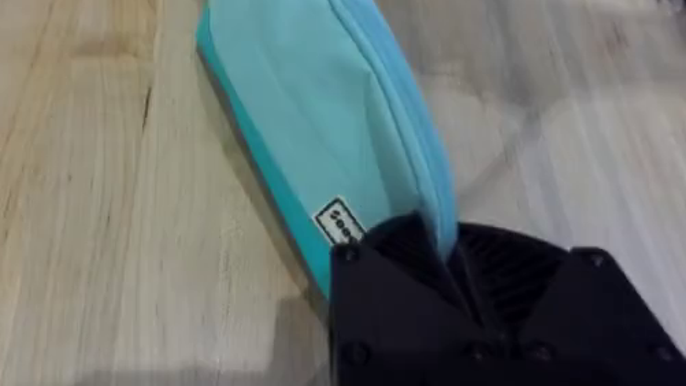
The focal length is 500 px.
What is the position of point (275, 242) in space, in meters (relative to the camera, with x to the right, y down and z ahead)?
(-0.035, 0.026, 0.262)

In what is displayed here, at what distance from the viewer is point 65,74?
276mm

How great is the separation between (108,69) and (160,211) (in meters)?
0.096

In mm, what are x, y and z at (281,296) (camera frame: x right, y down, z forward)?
(-31, 52, 252)

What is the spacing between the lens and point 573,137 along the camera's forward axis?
0.333m

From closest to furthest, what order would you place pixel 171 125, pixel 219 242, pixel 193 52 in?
pixel 219 242
pixel 171 125
pixel 193 52

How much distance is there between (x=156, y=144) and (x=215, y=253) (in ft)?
0.233

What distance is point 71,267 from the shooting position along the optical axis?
0.776ft

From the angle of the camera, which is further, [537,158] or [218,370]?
[537,158]

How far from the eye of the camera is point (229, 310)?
0.799ft

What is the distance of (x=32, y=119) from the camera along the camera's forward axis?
262mm

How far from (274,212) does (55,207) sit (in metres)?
0.110

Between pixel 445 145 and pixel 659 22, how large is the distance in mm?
233

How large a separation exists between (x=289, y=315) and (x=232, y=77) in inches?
4.71

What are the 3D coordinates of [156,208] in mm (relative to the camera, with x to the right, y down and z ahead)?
(-97, 8, 256)

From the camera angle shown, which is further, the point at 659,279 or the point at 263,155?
the point at 659,279

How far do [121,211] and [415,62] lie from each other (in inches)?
8.08

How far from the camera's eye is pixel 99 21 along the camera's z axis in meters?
0.295

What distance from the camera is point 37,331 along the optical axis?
0.222 meters

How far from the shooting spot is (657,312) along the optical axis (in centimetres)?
29.2

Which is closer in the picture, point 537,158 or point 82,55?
point 82,55

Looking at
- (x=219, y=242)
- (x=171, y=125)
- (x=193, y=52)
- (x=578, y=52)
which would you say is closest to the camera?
(x=219, y=242)

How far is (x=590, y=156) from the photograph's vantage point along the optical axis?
0.330 m
